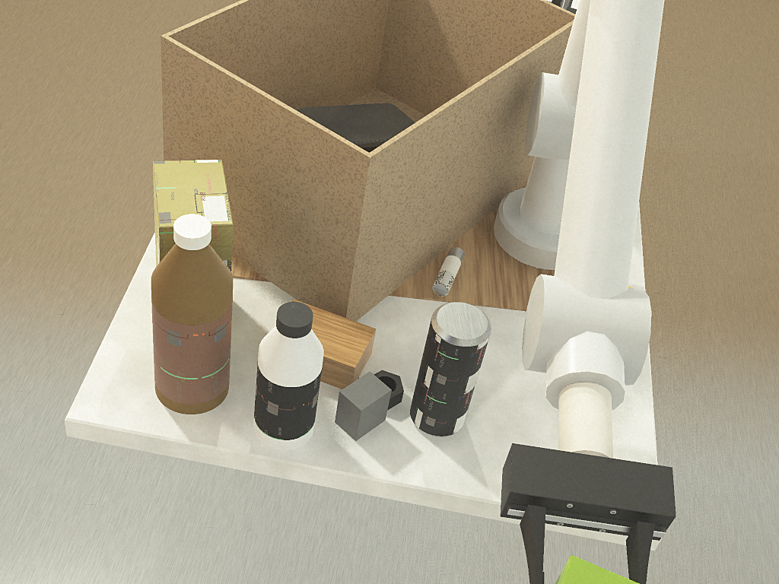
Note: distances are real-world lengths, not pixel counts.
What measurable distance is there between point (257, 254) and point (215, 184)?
0.157 m

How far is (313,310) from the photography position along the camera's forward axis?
1005 mm

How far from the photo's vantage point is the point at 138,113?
2.811 metres

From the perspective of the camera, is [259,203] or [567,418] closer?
[567,418]

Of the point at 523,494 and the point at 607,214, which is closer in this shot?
the point at 523,494

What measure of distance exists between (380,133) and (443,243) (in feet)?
0.487

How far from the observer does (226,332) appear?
0.892m

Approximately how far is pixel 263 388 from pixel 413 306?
9.93 inches

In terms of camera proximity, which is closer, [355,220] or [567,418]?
[567,418]

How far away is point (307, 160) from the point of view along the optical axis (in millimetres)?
938

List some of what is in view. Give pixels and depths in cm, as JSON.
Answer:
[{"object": "battery", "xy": [448, 271], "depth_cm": 109.6}]

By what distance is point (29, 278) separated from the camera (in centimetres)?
230.6

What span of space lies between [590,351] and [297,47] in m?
0.529

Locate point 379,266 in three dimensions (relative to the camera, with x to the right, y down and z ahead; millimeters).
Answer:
(-10, -26, 1025)

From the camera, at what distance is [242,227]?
105.6cm

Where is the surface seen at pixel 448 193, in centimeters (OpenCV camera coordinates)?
(6.2, -10.4, 107.1)

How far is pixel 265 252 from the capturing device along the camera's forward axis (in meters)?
1.053

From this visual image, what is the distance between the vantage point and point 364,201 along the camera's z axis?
921 mm
